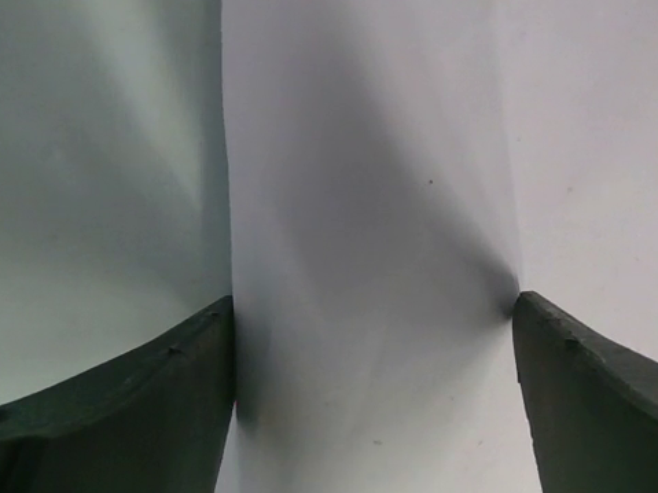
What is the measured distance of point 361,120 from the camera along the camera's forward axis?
126 mm

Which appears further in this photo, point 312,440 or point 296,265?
point 312,440

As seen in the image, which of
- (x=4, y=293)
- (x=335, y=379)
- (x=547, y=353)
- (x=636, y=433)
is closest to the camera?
(x=636, y=433)

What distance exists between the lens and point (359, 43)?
4.64 inches

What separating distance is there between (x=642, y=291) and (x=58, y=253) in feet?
0.51

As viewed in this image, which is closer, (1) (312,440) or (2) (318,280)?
(2) (318,280)

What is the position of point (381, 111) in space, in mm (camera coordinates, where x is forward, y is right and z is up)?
(126, 11, 29)

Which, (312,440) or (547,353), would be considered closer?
(547,353)

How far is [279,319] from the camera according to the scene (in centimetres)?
15.1

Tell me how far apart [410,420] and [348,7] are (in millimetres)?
116

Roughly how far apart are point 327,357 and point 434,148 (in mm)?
63

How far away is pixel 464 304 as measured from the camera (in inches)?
6.23

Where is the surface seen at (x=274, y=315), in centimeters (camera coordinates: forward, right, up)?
(15.0, -1.3, -1.7)

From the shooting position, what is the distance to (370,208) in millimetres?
138

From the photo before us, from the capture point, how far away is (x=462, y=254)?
0.15 metres

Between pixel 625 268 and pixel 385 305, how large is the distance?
0.07m

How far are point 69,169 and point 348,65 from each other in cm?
6.0

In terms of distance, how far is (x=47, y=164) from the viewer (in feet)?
0.40

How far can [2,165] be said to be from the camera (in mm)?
120

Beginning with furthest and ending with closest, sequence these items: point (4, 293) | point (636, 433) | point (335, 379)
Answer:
1. point (335, 379)
2. point (4, 293)
3. point (636, 433)

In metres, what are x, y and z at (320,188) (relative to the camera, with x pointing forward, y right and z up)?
(0.134, -0.002, 0.013)

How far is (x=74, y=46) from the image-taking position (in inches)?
4.38

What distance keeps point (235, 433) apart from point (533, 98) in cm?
11.9
